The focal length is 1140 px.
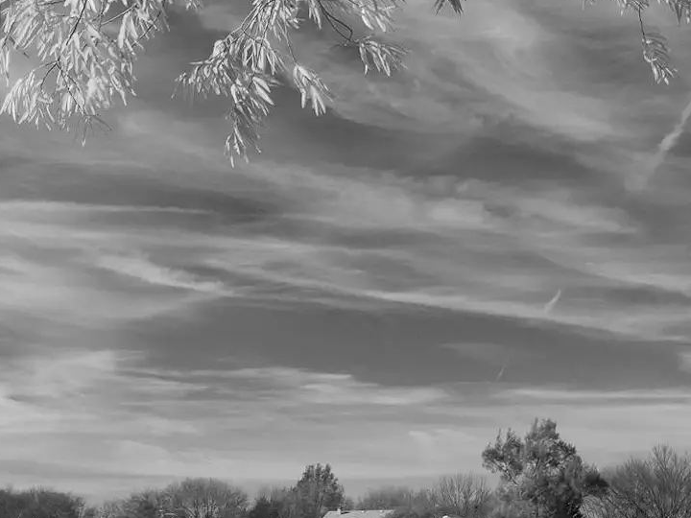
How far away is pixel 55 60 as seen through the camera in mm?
5164

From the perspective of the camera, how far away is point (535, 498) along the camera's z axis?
79.3 meters

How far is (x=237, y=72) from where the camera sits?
6.18 metres

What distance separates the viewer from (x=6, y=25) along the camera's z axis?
4889 mm

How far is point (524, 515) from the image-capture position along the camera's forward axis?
78.4 meters

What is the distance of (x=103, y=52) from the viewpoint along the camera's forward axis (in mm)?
5165

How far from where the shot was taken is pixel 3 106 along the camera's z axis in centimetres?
522

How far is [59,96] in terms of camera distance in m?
5.39

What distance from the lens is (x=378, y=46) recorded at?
6383mm
